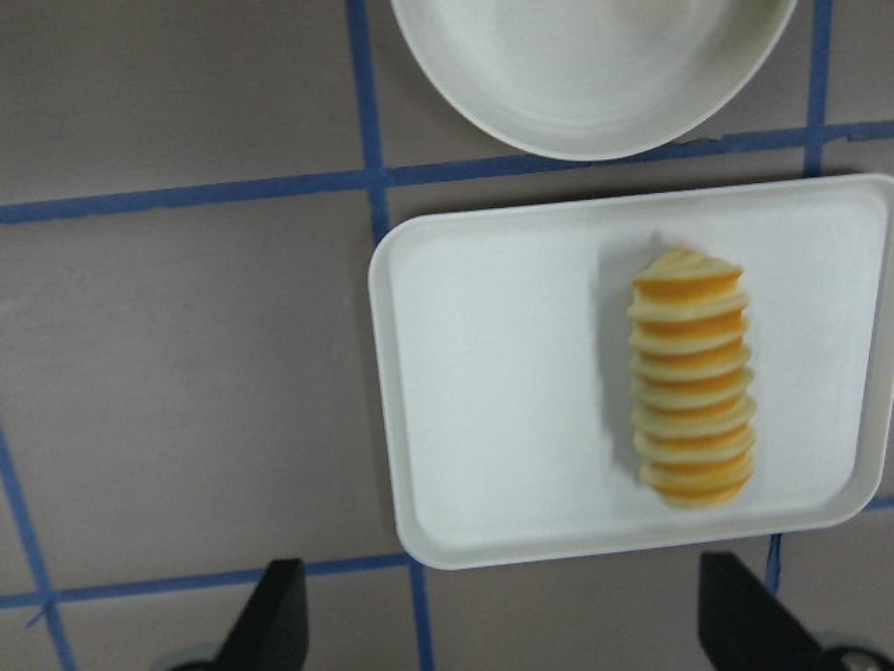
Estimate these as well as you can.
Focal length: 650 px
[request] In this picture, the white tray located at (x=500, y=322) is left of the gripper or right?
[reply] right
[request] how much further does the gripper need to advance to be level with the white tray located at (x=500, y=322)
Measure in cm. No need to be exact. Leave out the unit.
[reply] 22
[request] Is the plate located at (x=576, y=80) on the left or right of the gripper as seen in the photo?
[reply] right
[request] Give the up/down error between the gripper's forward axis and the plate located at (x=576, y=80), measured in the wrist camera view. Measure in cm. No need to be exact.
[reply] up: 17
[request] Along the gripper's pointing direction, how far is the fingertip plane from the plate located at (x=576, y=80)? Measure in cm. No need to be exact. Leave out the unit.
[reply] 19
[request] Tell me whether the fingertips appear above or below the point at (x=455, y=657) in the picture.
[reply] above
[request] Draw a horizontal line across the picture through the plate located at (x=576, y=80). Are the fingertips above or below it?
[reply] below
